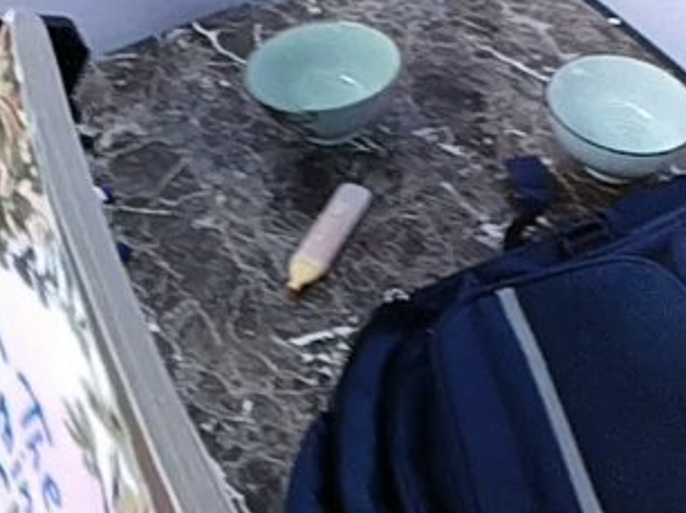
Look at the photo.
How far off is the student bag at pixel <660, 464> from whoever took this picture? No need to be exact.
331 mm
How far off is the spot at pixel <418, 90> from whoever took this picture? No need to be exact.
641 mm
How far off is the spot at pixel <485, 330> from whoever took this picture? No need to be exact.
398 mm
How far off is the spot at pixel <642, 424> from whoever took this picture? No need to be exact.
346 mm
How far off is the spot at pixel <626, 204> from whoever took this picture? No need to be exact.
477 mm
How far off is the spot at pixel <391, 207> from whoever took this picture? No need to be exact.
553 mm
